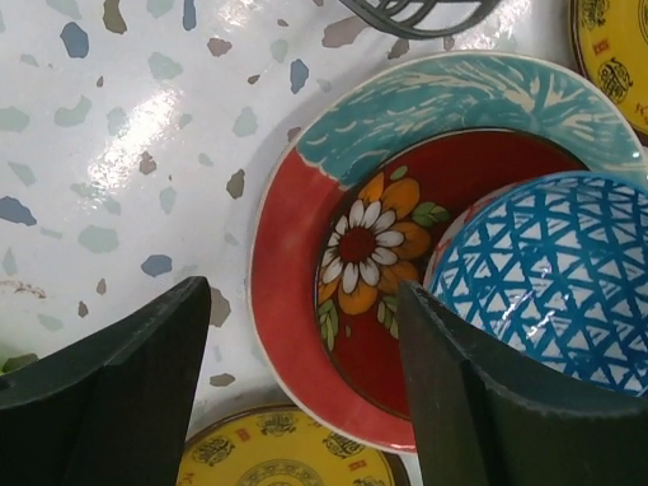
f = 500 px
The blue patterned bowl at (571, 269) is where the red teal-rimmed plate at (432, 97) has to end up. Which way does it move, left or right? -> right
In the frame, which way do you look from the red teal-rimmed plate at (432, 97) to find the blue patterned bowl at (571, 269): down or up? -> down
